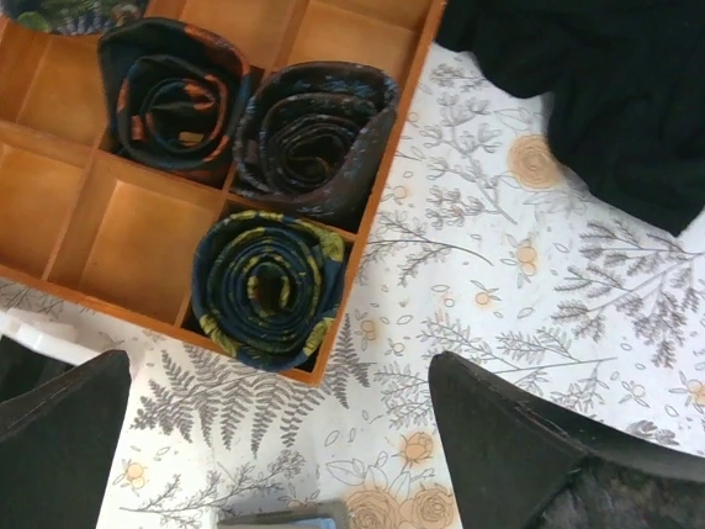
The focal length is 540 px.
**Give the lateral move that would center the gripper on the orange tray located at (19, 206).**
Left: 17.8 cm

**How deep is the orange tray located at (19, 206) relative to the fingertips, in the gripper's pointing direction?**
19.9 cm

